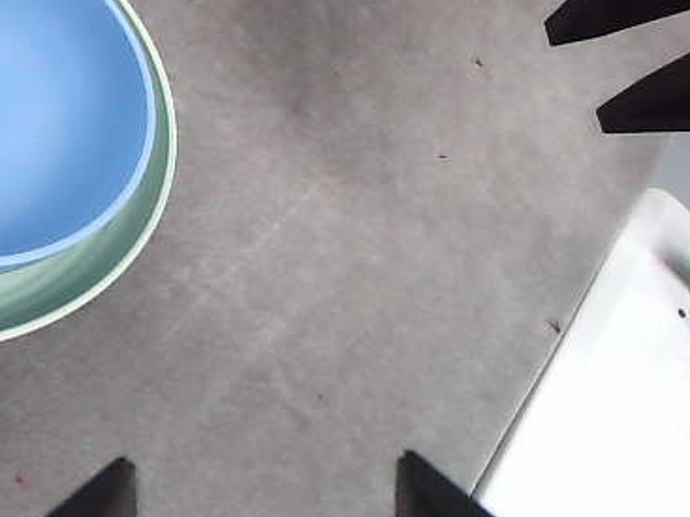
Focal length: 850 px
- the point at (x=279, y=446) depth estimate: 34.2 centimetres.
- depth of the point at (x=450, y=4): 51.8 centimetres.
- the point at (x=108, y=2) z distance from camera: 29.2 centimetres.
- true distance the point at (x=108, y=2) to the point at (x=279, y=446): 18.1 centimetres.
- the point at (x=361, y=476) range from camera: 35.7 centimetres.
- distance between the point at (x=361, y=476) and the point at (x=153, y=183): 15.2 centimetres.
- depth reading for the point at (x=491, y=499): 38.8 centimetres.
